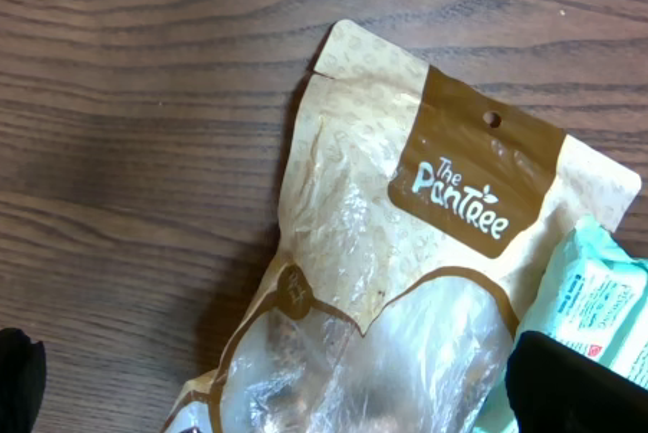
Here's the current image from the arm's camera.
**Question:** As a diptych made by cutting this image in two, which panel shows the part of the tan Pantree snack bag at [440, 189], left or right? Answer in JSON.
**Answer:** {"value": "right"}

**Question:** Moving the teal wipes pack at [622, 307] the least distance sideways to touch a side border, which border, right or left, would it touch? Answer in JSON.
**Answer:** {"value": "right"}

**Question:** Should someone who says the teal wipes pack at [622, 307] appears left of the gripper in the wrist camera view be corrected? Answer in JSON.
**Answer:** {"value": "yes"}

